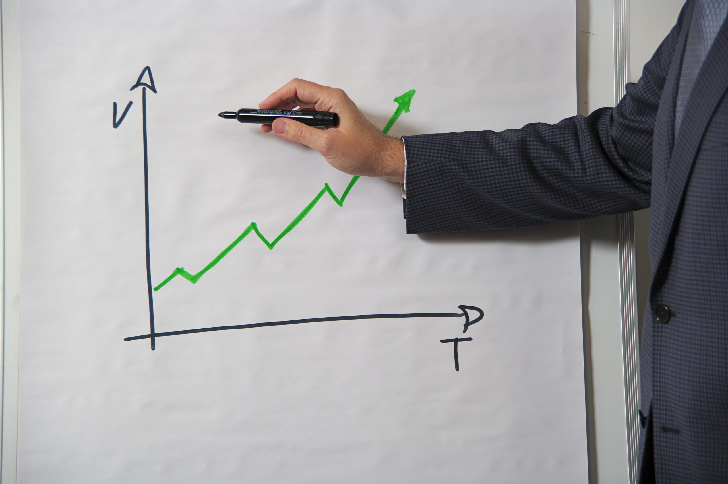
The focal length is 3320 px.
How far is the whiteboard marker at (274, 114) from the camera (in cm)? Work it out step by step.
Edges: (218, 114), (338, 119)
Real span across the view ≈ 13.5 cm
Span in the image = √((338 − 218)² + (119 − 114)²) = 120 px
Depth = focal length × real span / span in the image = 3320 × 13.5 / 120 = 373.5 cm
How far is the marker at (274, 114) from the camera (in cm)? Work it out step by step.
Edges: (217, 114), (339, 121)
Real span across the view ≈ 13.7 cm
Span in the image = √((339 − 217)² + (121 − 114)²) = 122 px
Depth = focal length × real span / span in the image = 3320 × 13.7 / 122 = 372.8 cm
